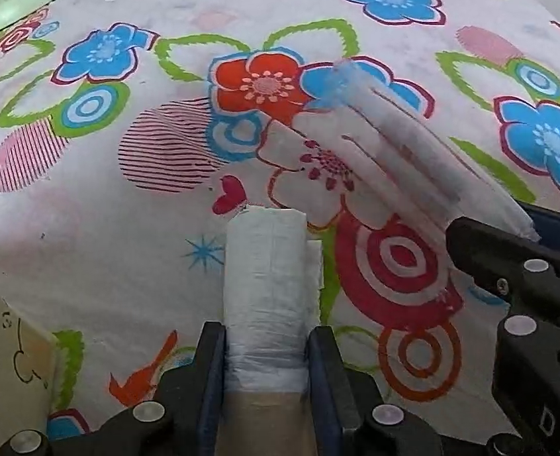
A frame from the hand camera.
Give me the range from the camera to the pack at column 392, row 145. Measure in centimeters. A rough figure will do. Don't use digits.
Fifteen centimetres
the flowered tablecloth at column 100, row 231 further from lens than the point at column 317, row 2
No
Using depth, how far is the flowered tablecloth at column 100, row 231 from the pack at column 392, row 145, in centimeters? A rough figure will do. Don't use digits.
Twelve centimetres
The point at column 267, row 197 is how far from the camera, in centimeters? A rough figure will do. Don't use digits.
Sixteen centimetres
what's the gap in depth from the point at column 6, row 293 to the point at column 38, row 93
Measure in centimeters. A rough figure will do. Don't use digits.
Eight centimetres
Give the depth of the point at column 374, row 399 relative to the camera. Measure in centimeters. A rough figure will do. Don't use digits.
Eight centimetres
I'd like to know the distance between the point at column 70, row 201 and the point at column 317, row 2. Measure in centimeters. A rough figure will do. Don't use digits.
Twenty-two centimetres
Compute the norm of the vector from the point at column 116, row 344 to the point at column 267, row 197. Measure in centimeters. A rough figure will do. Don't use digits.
Eight centimetres
